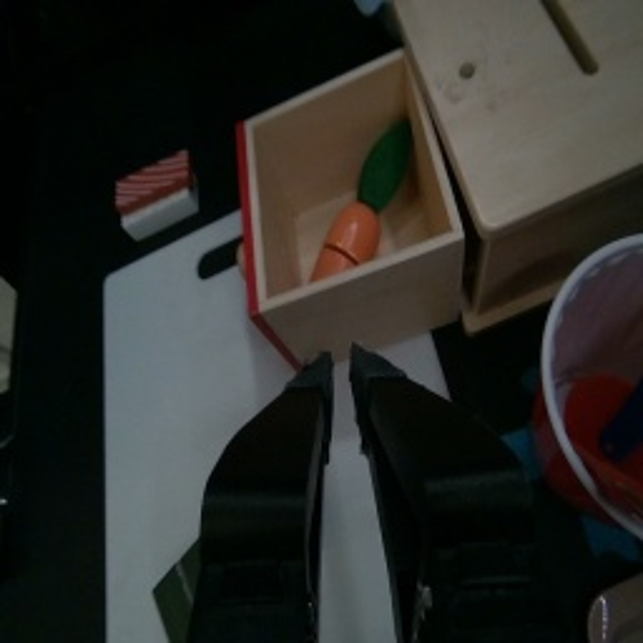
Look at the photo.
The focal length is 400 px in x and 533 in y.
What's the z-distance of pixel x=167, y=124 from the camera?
44.7cm.
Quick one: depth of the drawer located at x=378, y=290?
23.3cm.
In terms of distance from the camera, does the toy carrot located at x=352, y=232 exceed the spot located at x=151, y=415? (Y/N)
N.
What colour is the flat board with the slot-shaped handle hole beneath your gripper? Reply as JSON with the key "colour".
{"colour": "white"}
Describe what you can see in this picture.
A dark gripper reaches over a white board towards an open wooden drawer holding a toy carrot, with a bucket off to the right and a small red-and-white striped block to the left.
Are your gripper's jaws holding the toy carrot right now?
No, they aren't holding it.
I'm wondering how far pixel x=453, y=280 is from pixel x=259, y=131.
15.1cm.
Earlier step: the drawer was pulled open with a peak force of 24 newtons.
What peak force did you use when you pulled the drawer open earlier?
The peak force was 24 newtons.
